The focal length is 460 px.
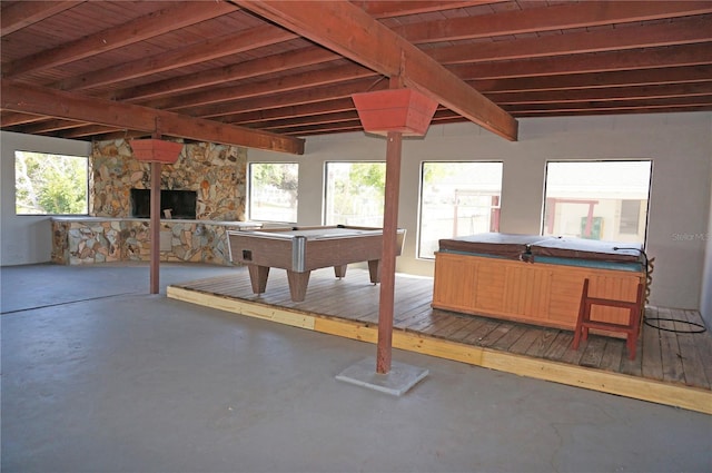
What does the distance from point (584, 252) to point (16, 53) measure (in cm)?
584

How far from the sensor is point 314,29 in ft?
8.55

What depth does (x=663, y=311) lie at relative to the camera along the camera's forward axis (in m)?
5.88

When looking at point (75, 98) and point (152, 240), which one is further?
point (152, 240)

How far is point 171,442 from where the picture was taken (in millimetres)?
2666

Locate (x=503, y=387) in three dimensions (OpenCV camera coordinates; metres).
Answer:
(1.15, 1.18, 3.59)

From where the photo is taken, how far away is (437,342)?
4273mm

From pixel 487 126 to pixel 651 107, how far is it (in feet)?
7.19

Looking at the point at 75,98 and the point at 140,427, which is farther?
the point at 75,98

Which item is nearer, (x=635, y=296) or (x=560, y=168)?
(x=635, y=296)

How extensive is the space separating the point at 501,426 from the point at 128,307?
15.4ft

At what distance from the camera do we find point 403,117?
3387mm

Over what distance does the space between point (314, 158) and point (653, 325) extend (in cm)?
636

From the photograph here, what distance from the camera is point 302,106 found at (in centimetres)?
672

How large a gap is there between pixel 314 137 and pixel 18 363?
21.2 ft

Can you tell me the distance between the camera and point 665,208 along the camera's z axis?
6.16 meters

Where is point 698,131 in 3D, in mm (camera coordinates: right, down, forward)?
(4460, -1363, 5980)

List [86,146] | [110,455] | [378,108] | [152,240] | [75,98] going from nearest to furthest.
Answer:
[110,455] < [378,108] < [75,98] < [152,240] < [86,146]

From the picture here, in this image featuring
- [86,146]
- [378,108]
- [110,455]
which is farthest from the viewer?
[86,146]

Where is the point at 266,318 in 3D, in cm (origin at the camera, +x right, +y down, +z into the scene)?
(-105, 97, 539)

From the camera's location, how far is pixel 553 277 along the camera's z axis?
458cm

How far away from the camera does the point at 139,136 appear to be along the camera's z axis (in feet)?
30.1

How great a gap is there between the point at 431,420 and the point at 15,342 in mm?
3882
